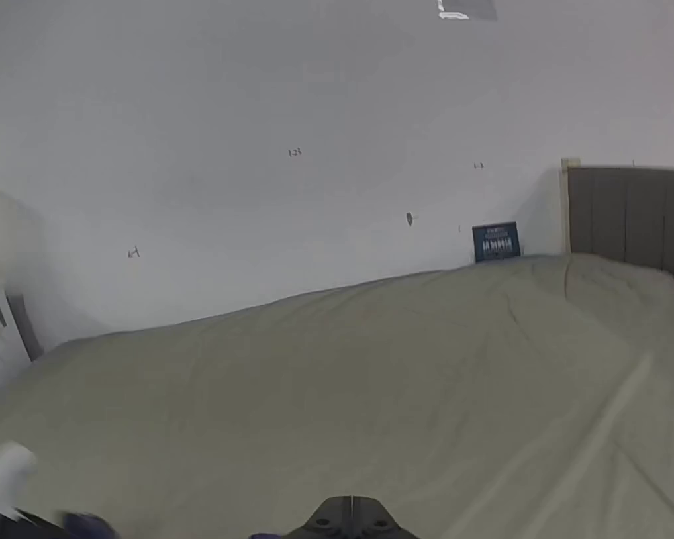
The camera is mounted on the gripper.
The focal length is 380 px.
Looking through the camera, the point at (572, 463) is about 32 centimetres away.
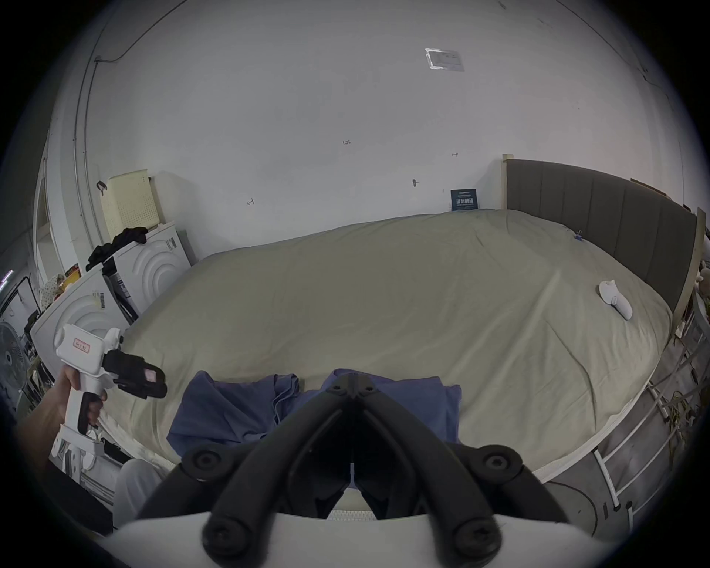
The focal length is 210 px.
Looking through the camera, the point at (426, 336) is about 35 centimetres away.
